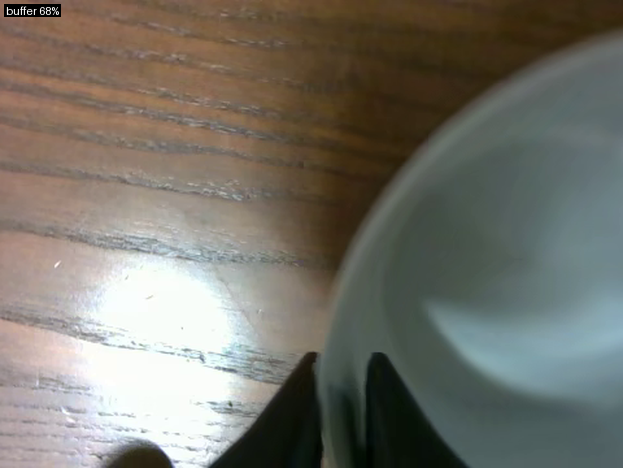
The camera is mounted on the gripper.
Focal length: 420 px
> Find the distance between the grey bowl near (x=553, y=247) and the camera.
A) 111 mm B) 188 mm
A
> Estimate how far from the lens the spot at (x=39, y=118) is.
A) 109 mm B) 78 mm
A
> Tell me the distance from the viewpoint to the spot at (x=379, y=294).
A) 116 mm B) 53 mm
A
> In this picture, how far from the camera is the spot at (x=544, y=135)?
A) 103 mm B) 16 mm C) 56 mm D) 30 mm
A
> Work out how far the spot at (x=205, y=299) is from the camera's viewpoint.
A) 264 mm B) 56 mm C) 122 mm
C
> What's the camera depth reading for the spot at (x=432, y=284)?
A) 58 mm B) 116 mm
B
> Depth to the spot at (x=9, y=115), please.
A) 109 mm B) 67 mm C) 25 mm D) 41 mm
A
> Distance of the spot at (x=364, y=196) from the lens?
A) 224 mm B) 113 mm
B
